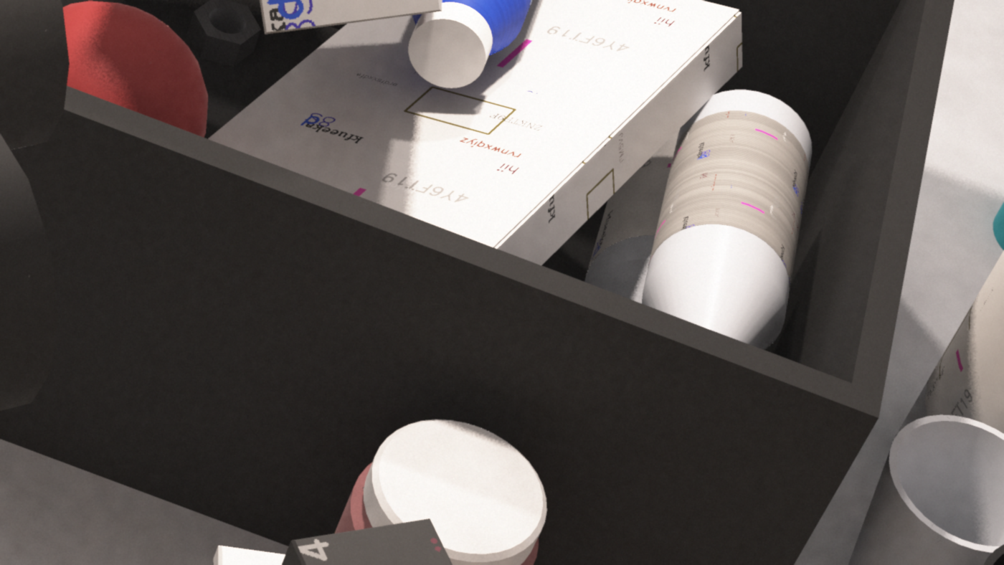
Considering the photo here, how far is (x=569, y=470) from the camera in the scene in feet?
3.822

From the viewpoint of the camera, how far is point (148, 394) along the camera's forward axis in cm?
118.5

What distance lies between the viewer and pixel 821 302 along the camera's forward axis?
4.135 feet

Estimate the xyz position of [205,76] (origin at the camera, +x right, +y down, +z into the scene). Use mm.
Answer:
(-126, -88, 1383)

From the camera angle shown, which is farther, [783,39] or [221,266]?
[783,39]

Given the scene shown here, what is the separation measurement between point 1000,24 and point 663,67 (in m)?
0.364

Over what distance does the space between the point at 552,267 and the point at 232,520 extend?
0.212m

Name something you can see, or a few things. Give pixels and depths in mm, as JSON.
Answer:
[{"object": "bottle", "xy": [731, 217], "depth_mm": 1222}]

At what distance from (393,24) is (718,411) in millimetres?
259

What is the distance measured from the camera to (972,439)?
127.1 cm

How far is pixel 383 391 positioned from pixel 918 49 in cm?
26.4

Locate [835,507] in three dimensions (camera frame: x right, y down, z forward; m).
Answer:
(0.136, 0.092, 1.323)

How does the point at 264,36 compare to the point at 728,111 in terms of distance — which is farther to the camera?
the point at 264,36

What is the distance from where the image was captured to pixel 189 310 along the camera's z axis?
3.779 feet

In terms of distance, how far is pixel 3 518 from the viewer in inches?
46.96

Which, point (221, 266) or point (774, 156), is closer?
point (221, 266)

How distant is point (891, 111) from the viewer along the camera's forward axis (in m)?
1.265

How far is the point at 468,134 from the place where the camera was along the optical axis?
1.234m
